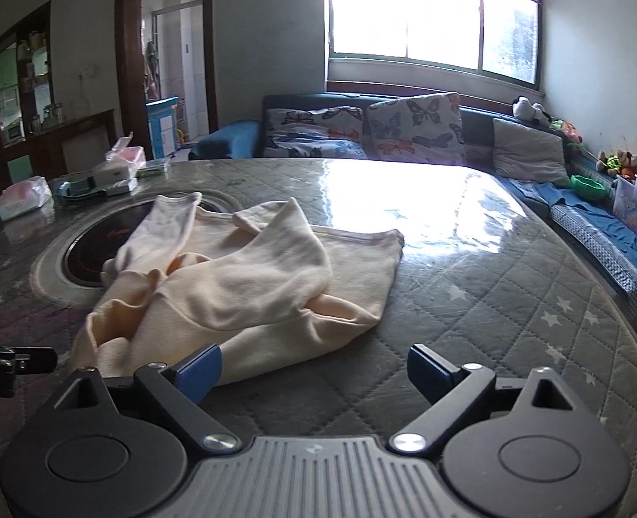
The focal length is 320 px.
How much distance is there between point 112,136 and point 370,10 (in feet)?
8.127

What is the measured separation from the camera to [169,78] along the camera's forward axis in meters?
3.650

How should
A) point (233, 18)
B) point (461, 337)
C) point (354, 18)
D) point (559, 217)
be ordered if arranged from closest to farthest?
point (461, 337) → point (559, 217) → point (233, 18) → point (354, 18)

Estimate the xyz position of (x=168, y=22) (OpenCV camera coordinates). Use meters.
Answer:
(-2.015, -3.250, 3.161)

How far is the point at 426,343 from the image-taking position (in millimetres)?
234

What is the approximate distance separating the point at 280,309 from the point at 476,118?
86.40 inches

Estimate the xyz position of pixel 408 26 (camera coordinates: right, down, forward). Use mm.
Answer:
(798, -2073, 2240)

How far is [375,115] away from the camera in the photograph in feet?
6.154

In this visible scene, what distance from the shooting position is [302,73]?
1954 mm

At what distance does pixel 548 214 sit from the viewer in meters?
1.421

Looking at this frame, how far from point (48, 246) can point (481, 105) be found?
2857mm

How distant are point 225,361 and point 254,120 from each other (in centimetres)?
201.5

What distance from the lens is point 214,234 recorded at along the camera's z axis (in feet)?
1.245

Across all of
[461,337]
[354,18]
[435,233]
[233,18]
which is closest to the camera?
[461,337]

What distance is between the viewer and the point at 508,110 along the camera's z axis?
7.165 ft

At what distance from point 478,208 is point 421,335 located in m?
0.315

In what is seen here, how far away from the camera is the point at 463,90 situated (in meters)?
2.385

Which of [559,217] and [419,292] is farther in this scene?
[559,217]

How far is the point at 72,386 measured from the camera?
65mm

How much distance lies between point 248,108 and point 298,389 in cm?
225.9

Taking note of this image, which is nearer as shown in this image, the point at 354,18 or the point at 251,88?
the point at 251,88

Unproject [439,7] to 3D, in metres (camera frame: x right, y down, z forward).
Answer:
(1.081, -2.264, 2.081)

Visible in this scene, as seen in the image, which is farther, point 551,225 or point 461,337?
point 551,225
